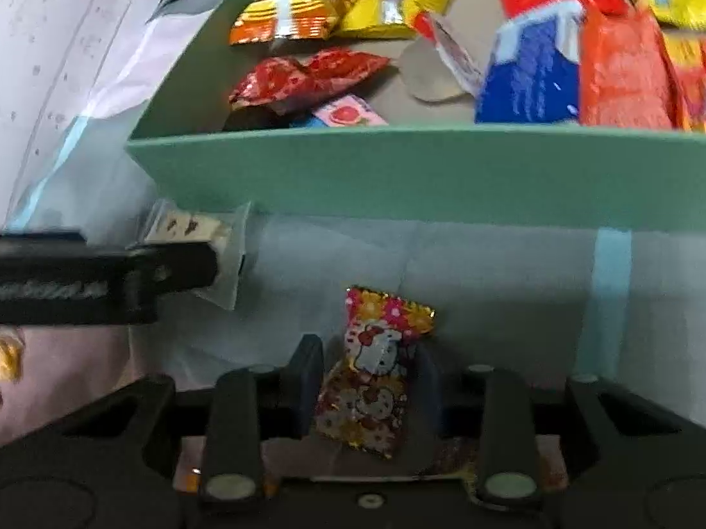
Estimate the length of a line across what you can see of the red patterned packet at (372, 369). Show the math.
Actual size ~ 5.1 cm
Edge pixels: (350, 445), (394, 295)
Size in pixels = sqrt((394 - 350)**2 + (445 - 295)**2) = 156 px
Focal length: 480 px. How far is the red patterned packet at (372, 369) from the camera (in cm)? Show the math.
Depth = focal length * actual size / size in pixels = 480 * 5.1 / 156 = 15.7 cm
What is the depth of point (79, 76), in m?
0.399
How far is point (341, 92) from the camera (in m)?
0.238
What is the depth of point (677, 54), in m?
0.177
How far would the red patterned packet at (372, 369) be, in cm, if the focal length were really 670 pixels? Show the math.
Depth = focal length * actual size / size in pixels = 670 * 5.1 / 156 = 21.9 cm
